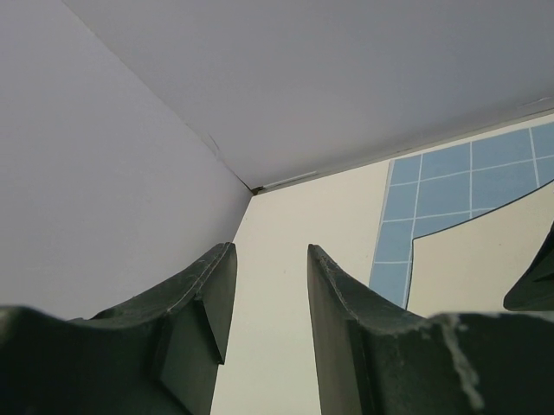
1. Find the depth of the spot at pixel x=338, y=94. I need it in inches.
25.2 in
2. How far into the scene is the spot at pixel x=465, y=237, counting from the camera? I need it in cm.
46.9 cm
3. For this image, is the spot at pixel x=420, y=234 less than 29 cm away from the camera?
No
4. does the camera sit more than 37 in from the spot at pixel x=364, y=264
No
